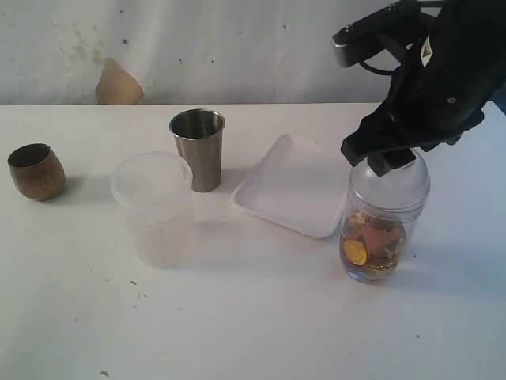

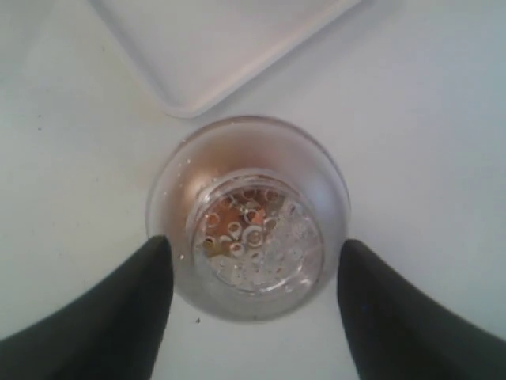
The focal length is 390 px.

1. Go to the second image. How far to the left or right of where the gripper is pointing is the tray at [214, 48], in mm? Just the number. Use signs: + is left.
+30
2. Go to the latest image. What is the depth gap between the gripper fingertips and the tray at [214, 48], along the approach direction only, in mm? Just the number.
239
